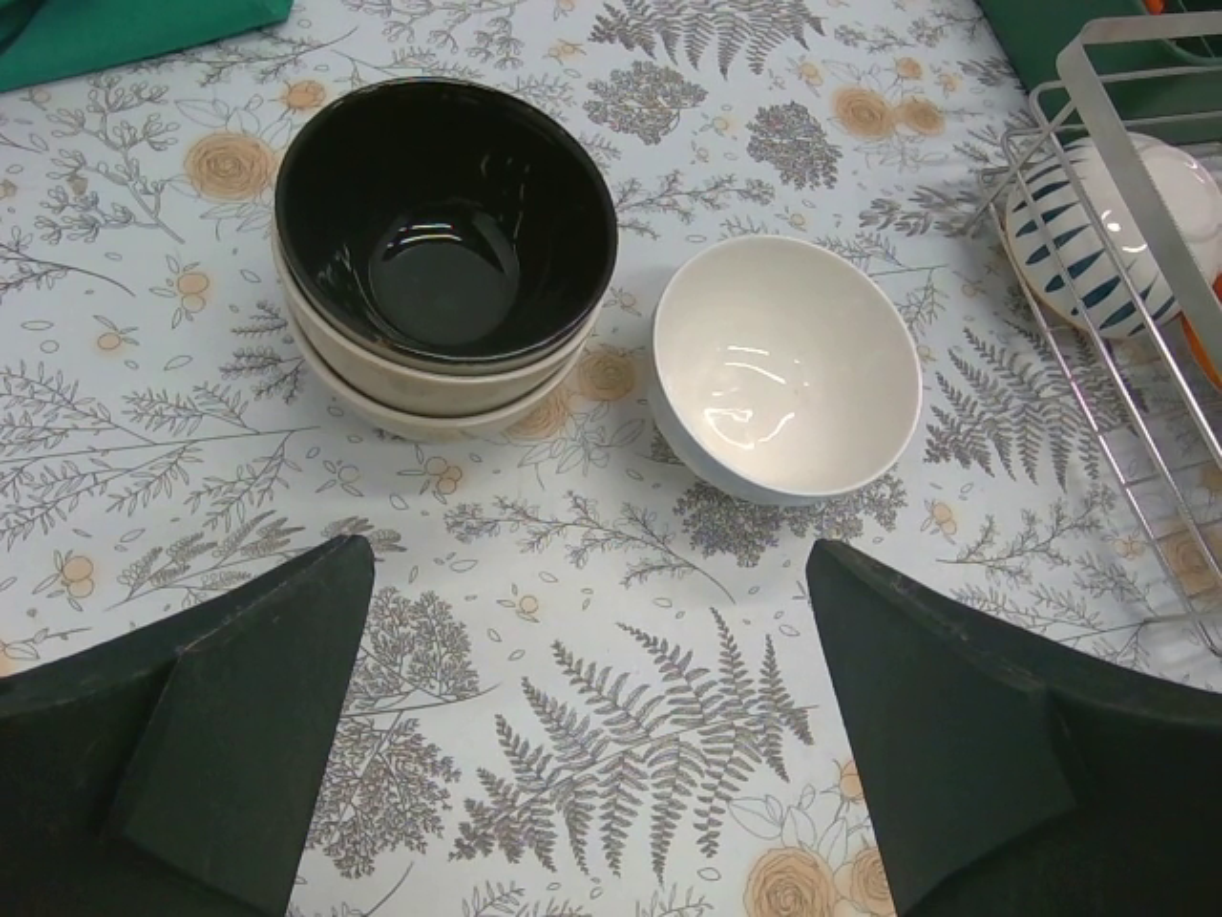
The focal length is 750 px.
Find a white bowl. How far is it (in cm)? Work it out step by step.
Position in the image: (787, 392)
Opposite edges: (656, 368), (920, 375)
Size in the image = √((920 - 656)² + (375 - 368)²) = 264 px
Actual size ≈ 11.1 cm
Depth = focal length × actual size / size in the image = 750 × 11.1 / 264 = 31.5 cm
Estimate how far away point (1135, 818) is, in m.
0.060
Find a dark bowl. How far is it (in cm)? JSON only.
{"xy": [447, 218], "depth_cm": 28.9}
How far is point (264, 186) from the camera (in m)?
0.352
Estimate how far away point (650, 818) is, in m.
0.298
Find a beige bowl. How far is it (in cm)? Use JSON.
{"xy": [409, 390], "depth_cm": 24.6}
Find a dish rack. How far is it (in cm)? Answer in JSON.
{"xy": [1148, 392], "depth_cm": 42.6}
